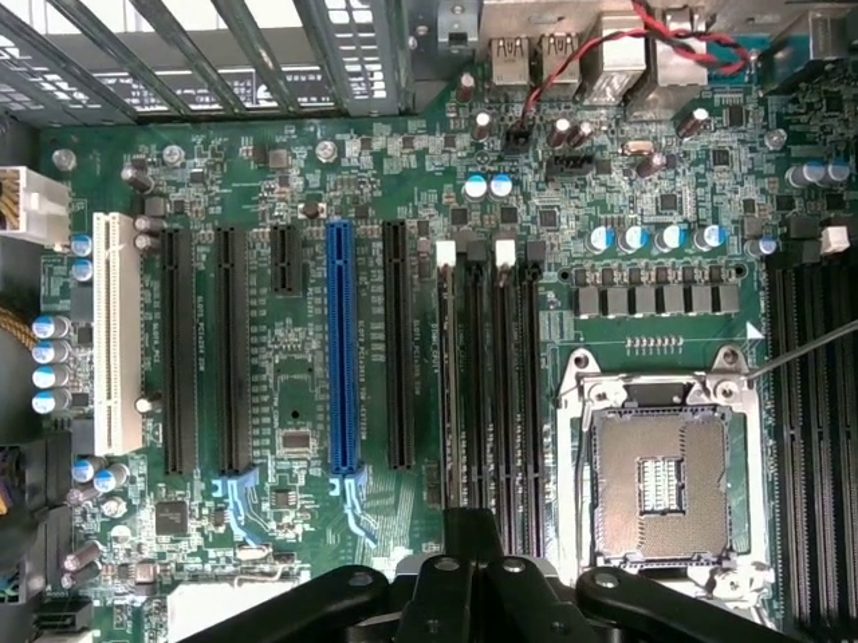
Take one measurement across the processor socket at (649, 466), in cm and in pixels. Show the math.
Physical span ≈ 7.8 cm
Edges: (557, 469), (763, 463)
Span in the image = √((763 − 557)² + (469 − 463)²) = 206 px
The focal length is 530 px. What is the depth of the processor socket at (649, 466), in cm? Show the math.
Depth = focal length × physical span ÷ span in the image = 530 × 7.8 ÷ 206 = 20.1 cm
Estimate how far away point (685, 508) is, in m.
0.194
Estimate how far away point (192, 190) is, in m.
0.200
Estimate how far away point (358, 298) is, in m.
0.199
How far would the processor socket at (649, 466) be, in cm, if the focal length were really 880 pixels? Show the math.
Depth = focal length × physical span ÷ span in the image = 880 × 7.8 ÷ 206 = 33.3 cm
